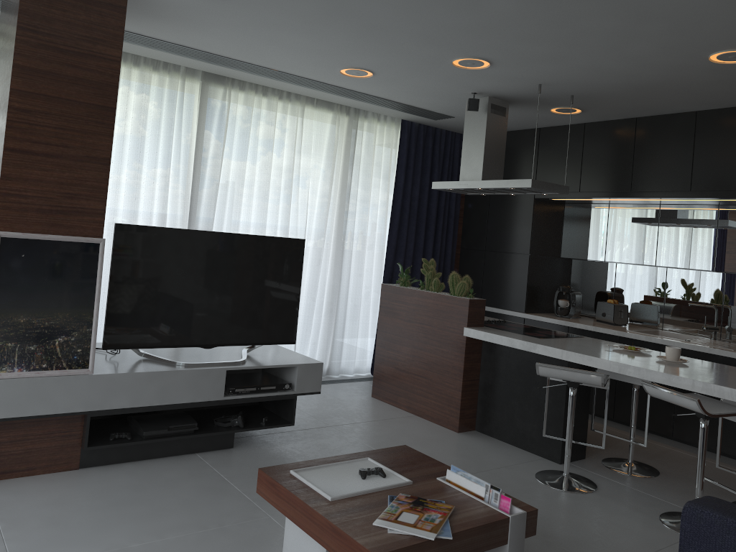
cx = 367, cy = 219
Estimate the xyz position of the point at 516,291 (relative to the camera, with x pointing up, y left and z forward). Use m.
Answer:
(-0.70, -1.44, 6.17)

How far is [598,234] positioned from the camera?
6050mm

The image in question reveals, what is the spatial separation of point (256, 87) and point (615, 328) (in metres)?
3.73

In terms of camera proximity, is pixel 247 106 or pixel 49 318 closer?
pixel 49 318

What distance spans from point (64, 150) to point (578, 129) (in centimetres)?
432

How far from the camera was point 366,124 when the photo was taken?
6216 millimetres

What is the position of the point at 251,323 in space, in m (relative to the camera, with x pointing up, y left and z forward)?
(-0.66, 0.74, 4.03)

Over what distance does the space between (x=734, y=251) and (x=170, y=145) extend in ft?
15.0

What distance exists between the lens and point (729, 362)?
4.57 meters

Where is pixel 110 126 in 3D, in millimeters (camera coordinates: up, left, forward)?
(491, 1357, 3343)

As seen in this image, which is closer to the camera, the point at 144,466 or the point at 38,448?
the point at 38,448

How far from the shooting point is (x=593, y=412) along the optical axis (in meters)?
4.15

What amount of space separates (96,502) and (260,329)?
1.40 m

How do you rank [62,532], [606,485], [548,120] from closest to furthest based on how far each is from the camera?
[62,532], [606,485], [548,120]

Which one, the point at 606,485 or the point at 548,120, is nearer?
the point at 606,485

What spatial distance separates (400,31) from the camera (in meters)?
3.70

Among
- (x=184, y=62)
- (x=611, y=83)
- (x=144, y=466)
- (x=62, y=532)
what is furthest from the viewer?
(x=184, y=62)

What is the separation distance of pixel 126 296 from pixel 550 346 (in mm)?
2568

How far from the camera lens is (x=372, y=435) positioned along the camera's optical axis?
14.2ft

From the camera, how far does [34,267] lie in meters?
3.14

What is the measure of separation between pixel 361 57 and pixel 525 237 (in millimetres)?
2722

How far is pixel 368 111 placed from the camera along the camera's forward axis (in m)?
6.22

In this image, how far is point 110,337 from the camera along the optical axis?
3.52m
